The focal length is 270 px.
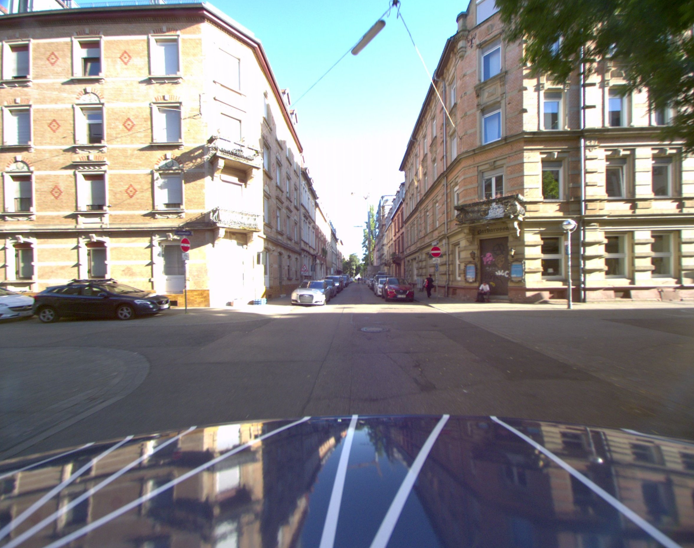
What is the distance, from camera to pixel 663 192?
1309cm

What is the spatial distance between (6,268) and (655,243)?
111 ft

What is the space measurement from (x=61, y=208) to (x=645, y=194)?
94.6 ft

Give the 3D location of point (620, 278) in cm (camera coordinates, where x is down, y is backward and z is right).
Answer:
(22, -1275, 1343)

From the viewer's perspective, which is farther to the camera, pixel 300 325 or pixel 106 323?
pixel 106 323

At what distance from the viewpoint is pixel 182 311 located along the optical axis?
526 inches

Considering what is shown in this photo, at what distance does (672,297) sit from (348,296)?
18683 mm

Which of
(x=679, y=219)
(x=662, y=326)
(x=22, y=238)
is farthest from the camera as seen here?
(x=22, y=238)

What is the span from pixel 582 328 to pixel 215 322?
1190 cm

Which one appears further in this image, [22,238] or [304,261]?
[304,261]

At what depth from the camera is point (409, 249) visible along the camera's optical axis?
104ft

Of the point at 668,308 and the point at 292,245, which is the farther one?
the point at 292,245

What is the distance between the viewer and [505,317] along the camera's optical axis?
29.8 ft

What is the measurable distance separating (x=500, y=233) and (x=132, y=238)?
18.7 metres

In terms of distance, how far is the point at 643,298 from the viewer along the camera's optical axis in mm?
12493

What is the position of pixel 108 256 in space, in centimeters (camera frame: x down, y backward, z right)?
(-85, -1394, -1191)

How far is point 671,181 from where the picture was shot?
1291 centimetres

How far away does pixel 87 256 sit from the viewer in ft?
46.6

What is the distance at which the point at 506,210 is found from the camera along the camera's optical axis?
1370 centimetres

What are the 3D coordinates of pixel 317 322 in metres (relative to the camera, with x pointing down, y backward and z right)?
(1.78, -9.84, -1.06)

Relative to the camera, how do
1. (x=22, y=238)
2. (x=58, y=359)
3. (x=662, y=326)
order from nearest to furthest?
(x=58, y=359)
(x=662, y=326)
(x=22, y=238)

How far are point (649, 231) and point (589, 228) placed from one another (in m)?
3.00

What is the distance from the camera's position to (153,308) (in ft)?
35.2
